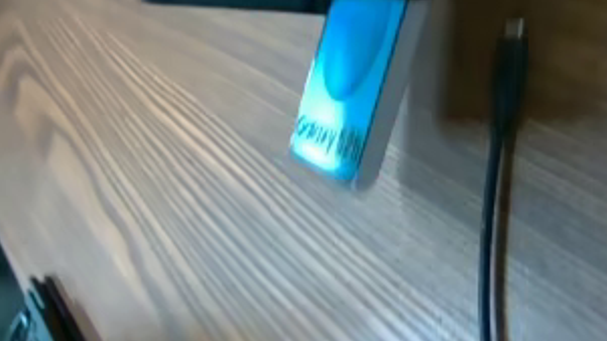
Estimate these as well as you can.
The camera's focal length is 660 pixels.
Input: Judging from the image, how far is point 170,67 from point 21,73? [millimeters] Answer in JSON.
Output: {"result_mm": 326}
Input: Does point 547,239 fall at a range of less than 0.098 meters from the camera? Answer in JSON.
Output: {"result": false}
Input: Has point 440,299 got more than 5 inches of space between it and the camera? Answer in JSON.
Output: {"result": true}
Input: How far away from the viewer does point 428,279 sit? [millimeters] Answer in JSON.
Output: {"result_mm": 260}
